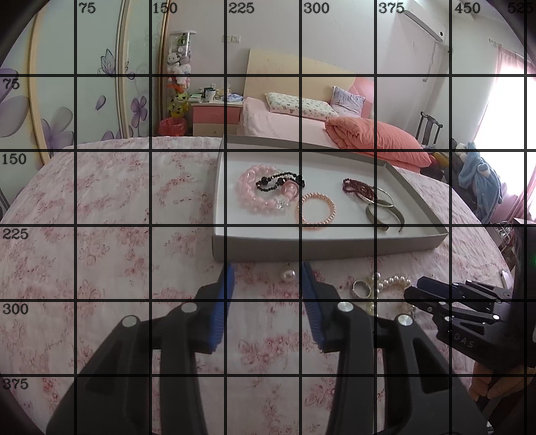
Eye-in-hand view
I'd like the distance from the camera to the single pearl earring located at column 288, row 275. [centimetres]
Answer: about 16.9 cm
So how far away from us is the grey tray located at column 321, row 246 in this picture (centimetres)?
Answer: about 17.4 cm
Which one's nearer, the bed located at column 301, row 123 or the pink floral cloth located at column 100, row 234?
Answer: the pink floral cloth
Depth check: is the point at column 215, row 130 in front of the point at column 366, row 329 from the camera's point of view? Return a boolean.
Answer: false
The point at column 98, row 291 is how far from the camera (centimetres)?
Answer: about 12.4 cm
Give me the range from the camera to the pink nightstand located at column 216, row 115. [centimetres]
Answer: about 165.2 cm
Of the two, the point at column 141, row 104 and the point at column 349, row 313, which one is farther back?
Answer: the point at column 141, row 104
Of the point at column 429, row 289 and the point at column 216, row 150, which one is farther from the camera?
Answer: the point at column 216, row 150
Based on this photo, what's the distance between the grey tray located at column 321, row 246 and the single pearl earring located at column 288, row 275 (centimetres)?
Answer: about 3.8 cm
